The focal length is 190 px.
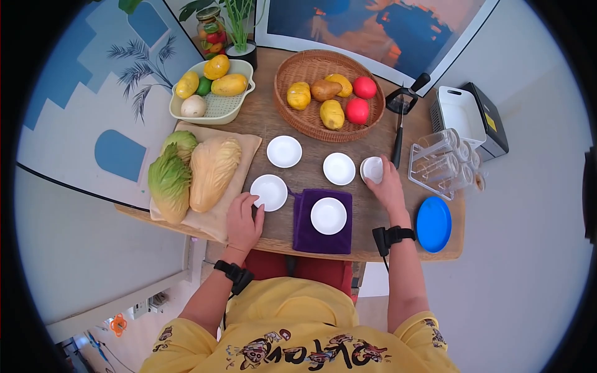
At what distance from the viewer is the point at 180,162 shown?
12.64 inches

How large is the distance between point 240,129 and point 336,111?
0.848 feet

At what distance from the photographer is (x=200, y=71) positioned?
0.411m

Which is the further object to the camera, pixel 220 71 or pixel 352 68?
pixel 352 68

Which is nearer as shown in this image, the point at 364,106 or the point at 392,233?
the point at 392,233

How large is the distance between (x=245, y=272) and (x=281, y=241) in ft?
0.379

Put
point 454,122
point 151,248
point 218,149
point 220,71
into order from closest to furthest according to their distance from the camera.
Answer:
point 218,149 < point 220,71 < point 454,122 < point 151,248

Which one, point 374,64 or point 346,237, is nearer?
point 346,237

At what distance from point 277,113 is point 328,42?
0.327 meters

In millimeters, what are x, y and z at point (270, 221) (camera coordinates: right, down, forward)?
(-85, 63, 454)

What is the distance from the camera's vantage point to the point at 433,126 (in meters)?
0.569

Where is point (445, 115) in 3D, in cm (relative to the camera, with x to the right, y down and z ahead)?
(50.8, -29.1, 51.6)

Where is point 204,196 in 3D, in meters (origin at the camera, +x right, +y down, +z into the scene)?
(-0.217, 0.002, 0.368)

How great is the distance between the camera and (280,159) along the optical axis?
0.455 metres

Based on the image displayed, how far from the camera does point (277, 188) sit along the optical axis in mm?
441

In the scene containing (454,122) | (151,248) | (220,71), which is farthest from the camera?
(151,248)

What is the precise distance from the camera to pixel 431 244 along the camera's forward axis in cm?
49.5

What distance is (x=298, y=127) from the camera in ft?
1.593

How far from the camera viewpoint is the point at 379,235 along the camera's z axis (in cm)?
41.5

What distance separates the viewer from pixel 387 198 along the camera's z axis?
0.400 meters

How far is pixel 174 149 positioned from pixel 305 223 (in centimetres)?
33.7

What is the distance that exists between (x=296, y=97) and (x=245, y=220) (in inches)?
13.07

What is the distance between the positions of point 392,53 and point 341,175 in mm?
478
